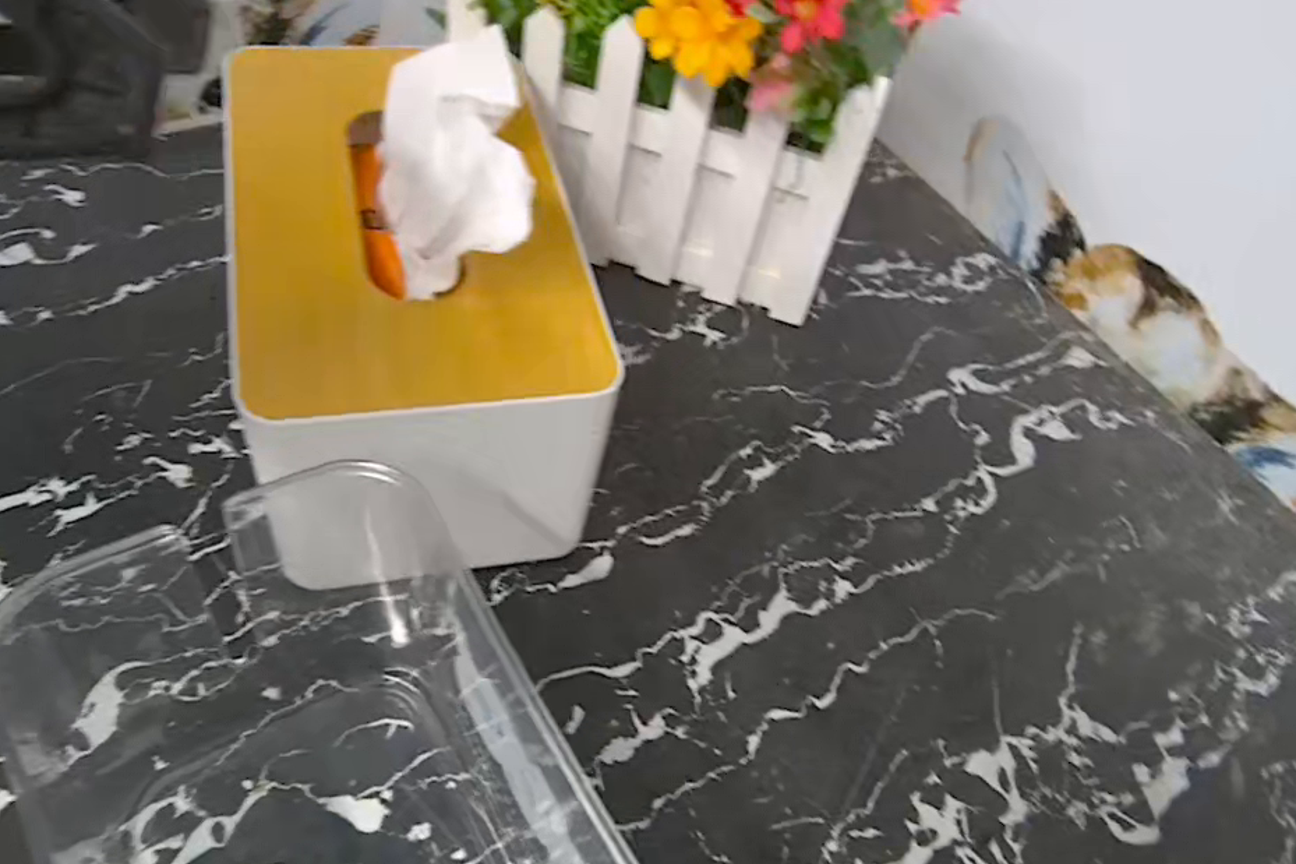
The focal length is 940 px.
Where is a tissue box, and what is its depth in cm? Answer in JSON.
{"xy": [463, 391], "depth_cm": 31.2}
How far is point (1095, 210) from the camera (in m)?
0.551
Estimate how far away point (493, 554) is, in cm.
38.1
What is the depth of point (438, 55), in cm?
37.3
